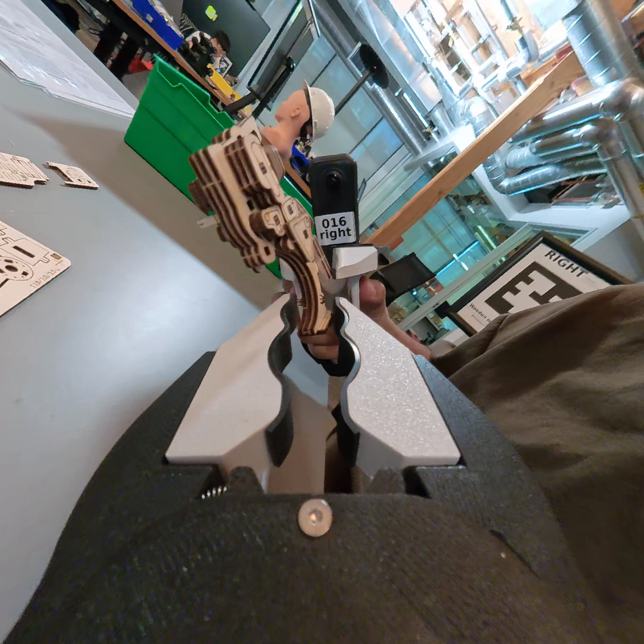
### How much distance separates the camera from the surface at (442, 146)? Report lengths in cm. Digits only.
402.0

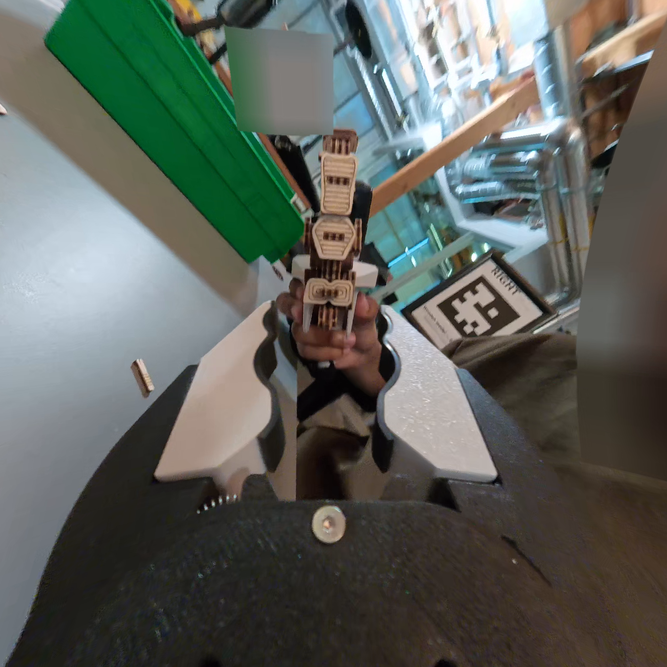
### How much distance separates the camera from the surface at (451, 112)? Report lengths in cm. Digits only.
325.5

